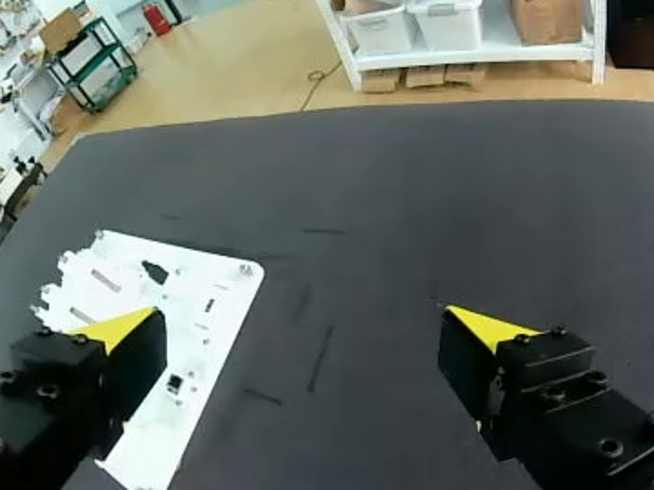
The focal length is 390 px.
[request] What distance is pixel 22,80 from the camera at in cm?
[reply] 247
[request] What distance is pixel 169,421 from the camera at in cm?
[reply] 30
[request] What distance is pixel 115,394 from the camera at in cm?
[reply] 8
